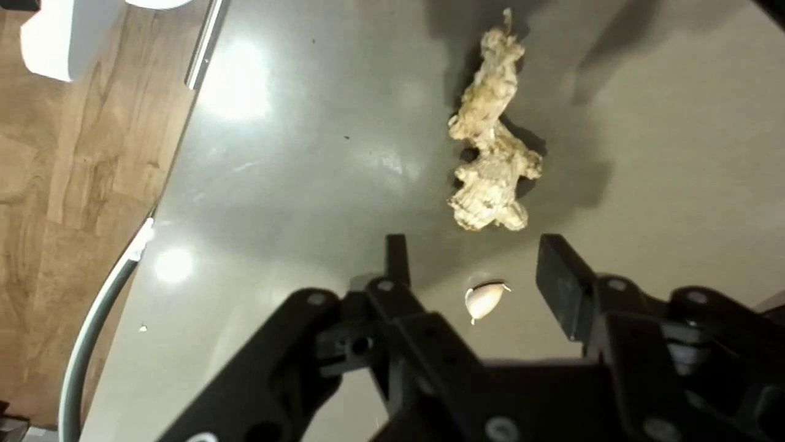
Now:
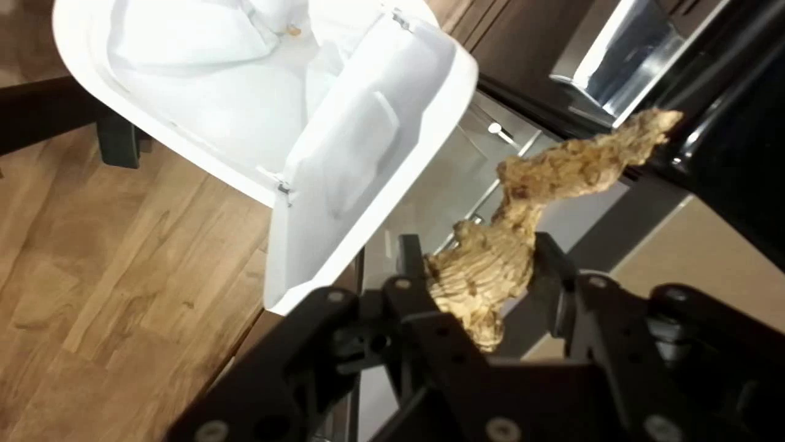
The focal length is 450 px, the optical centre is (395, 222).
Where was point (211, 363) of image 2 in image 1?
hidden
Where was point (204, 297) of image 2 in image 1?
[165, 155]
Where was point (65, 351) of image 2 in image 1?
[52, 222]
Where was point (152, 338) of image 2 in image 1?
[129, 202]
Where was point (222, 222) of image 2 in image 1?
[159, 69]
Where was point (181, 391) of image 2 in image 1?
hidden
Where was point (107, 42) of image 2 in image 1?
out of view
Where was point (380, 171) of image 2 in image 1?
out of view
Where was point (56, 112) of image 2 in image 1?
out of view
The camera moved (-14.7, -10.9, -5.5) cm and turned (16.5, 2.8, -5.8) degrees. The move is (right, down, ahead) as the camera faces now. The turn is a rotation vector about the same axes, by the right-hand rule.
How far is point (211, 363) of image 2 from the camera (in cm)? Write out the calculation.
In image 1: hidden, so can't triangulate
Estimated depth ≈ 137.6 cm
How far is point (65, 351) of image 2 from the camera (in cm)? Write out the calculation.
In image 1: (52, 222)
Lens distortion: small
Corrected for the turn = (52, 222) rotated by (-16.5, -2.8, 5.8) degrees = (-1, 318)
Parallax in x = -1 - 65 = -66 px
Pixels from centre = -1 - 395 = -396 px
Depth = (focal length * move right - pixels from centre * move ahead) / parallax = (450 * (-14.7) - (-396) * (-5.5)) / (-66) = (-6615 - 2178) / (-66) = -8793 / (-66) = 133.2 cm
